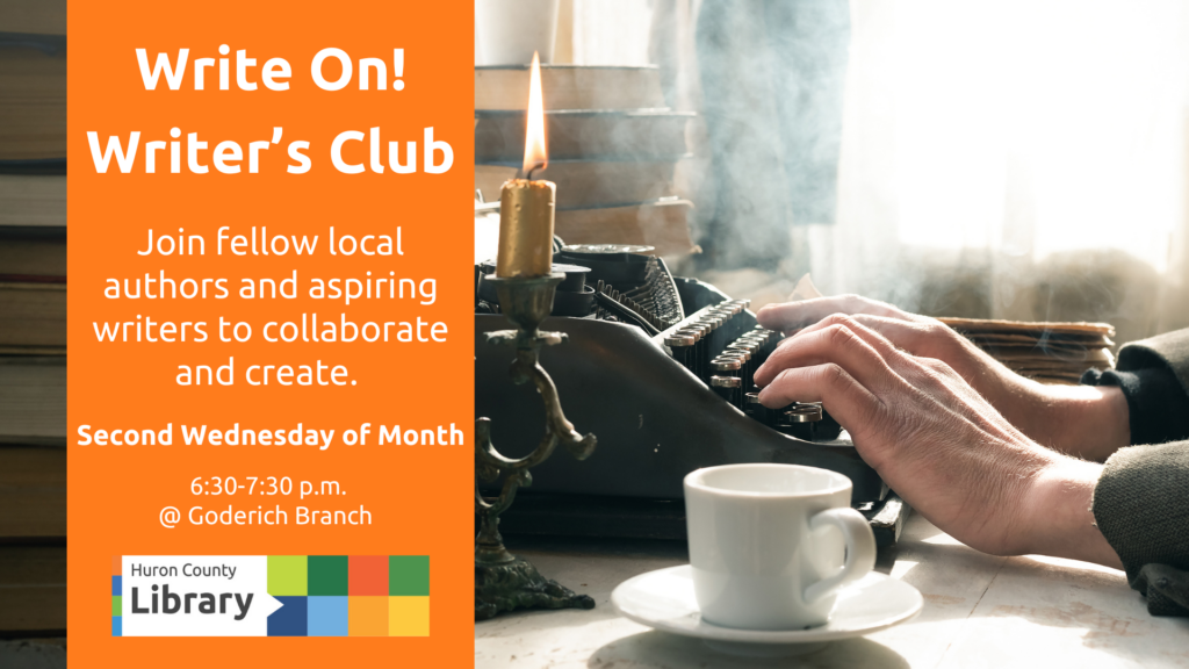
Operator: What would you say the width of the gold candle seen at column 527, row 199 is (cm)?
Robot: Roughly 2.6 cm.
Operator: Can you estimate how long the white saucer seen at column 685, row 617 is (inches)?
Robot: 6.1 in or so.
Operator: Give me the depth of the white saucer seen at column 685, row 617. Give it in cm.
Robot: It's roughly 75.7 cm from the lens.
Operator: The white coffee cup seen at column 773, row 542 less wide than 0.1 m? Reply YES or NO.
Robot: YES
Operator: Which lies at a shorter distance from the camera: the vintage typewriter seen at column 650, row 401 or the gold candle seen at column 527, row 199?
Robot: Should be the gold candle.
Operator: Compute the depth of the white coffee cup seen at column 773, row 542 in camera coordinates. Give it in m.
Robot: 0.731 m from the camera.
